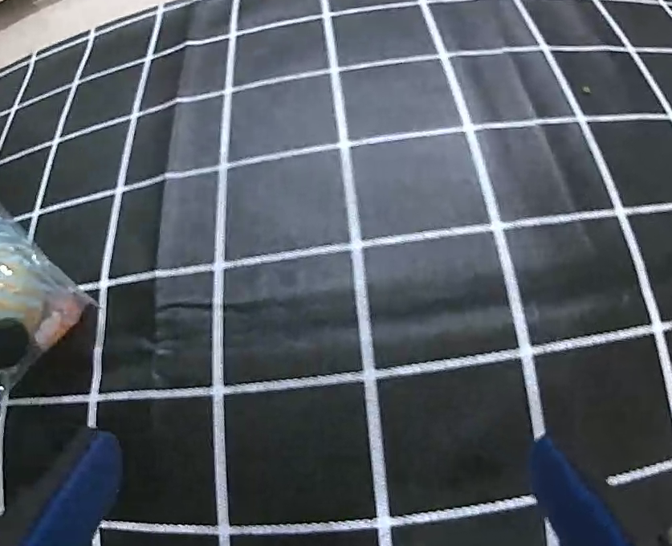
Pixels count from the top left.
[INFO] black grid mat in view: 1
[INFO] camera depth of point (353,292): 17.5 centimeters
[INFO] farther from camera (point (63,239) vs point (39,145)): point (39,145)
